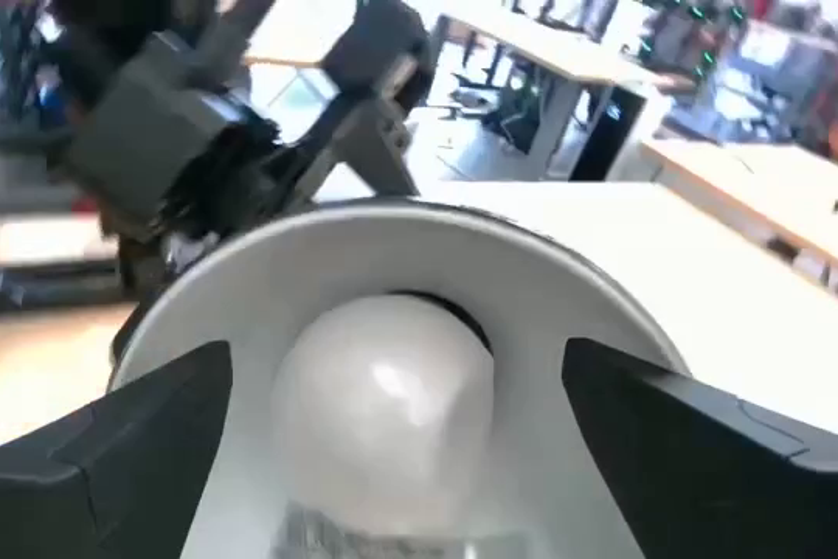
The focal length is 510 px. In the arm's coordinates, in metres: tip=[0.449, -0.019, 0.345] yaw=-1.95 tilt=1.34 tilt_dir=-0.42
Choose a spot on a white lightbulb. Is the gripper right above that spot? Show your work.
White lightbulb: pixel (385, 390)
Where the gripper would land: below the image
Gap right in the image ≈ -0.001 m
Gap up in the image ≈ 0.017 m
Image right, in the arm's axes = (cos(yaw), sin(yaw)) = (cos(-1.95), sin(-1.95)) = (-0.370, -0.929)
Image up, in the arm's axes = (-sin(yaw), cos(yaw)) = (0.929, -0.370)
Move = gap right × image right + gap up × image up = -0.001 × (-0.370, -0.929) + 0.017 × (0.929, -0.370) = (0.016, -0.005) m
New position = tip + move = (0.449, -0.019) + (0.016, -0.005) = (0.465, -0.024) m
Distance to move = √(0.016² + (-0.005)²) = 0.017 m
Lined up (within 0.02 m)? 0.017 < 0.02, so yes
